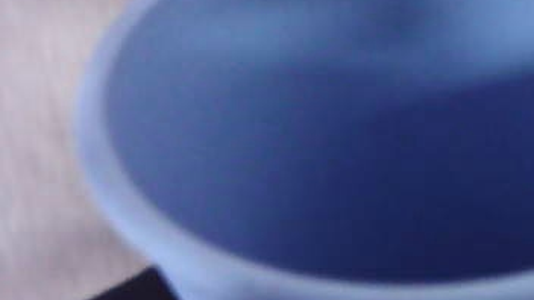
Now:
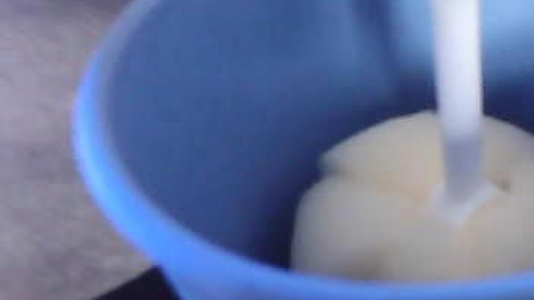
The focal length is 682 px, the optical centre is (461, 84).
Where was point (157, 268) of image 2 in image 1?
on the gripper
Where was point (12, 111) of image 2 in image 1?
out of view
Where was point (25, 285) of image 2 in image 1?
out of view
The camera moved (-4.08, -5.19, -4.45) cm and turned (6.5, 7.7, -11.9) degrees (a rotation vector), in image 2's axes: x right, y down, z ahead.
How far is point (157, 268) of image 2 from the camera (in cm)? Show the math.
Match in image 1: it moves with the camera, so can't triangulate
Estimated depth ≈ 9.1 cm
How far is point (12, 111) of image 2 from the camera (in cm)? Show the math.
Match in image 1: out of view, so can't triangulate
Estimated depth ≈ 13.2 cm
